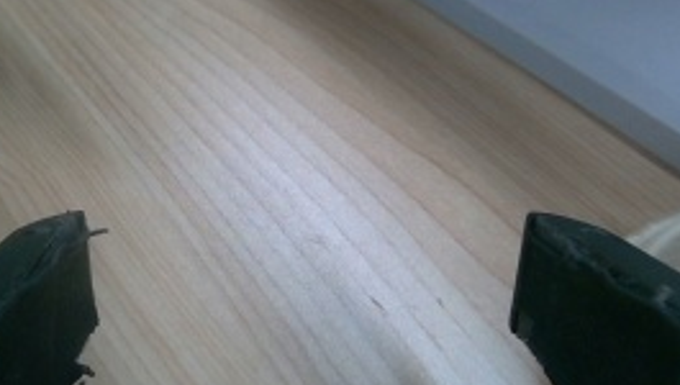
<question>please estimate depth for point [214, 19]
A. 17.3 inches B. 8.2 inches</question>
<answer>B</answer>
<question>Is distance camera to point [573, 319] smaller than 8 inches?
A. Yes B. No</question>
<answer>A</answer>
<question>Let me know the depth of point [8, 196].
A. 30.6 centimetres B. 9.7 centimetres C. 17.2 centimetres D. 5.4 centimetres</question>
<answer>C</answer>
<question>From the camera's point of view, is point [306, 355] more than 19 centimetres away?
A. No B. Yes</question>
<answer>A</answer>
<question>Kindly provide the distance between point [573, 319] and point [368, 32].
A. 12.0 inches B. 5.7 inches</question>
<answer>B</answer>
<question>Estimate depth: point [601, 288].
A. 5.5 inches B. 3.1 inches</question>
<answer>B</answer>
